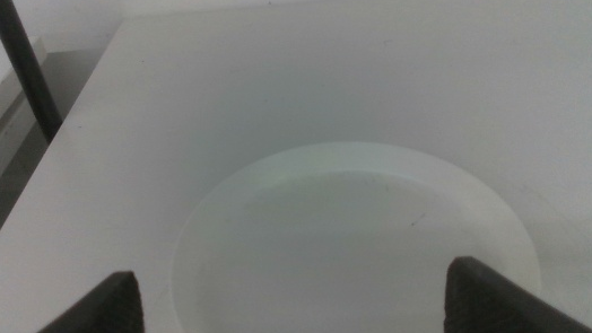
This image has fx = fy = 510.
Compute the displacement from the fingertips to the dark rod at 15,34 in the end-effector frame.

20 cm to the left; 3 cm up; 29 cm forward

